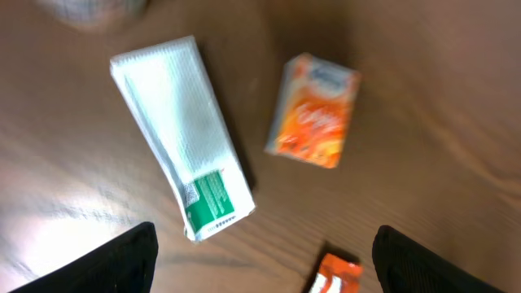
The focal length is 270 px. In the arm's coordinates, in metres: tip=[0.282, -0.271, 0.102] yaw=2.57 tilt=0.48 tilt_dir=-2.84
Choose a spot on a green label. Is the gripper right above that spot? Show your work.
Green label: at (208, 206)
Spot straight below the gripper: (219, 184)
Gap right in the image ≈ -0.008 m
Gap up in the image ≈ -0.013 m
Image right, in the arm's axes = (cos(yaw), sin(yaw)) = (cos(2.57), sin(2.57)) = (-0.841, 0.541)
Image up, in the arm's axes = (-sin(yaw), cos(yaw)) = (-0.541, -0.841)
Move = gap right × image right + gap up × image up = -0.008 × (-0.841, 0.541) + (-0.013) × (-0.541, -0.841) = (0.014, 0.007) m
New position = tip + move = (0.282, -0.271) + (0.014, 0.007) = (0.296, -0.264) m
Length of the move = √(0.014² + 0.007²) = 0.016 m
Lined up (within 0.02 m)? 0.016 < 0.02, so yes
